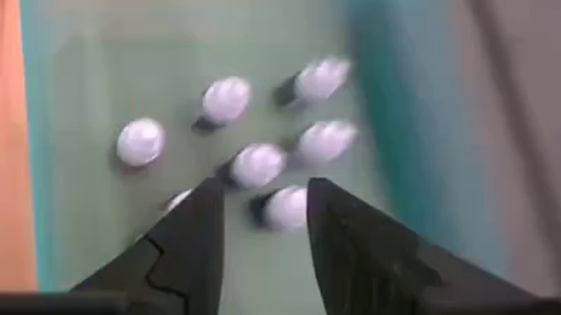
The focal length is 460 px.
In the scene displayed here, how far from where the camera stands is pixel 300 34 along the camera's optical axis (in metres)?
0.260

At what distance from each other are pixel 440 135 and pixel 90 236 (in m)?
0.197

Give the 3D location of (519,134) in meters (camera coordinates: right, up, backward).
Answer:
(0.154, 0.016, -0.322)

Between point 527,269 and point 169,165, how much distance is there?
0.749 ft

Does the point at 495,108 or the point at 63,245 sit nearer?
the point at 63,245

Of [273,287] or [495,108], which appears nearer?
[273,287]

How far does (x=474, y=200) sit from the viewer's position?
11.18 inches

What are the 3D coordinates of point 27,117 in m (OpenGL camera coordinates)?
(-0.113, 0.018, -0.188)

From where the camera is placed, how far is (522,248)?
303 millimetres

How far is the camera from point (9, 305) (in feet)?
0.107

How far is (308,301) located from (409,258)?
0.566 feet

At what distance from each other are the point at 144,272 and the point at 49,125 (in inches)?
6.24

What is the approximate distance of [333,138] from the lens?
0.687ft

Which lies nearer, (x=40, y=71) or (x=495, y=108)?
(x=40, y=71)

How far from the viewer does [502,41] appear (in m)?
0.336

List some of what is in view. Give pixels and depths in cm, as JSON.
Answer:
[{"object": "food coloring", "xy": [255, 165], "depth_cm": 19.5}]

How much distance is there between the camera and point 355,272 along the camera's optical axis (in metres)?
0.080

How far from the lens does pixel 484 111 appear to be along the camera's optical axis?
12.24 inches
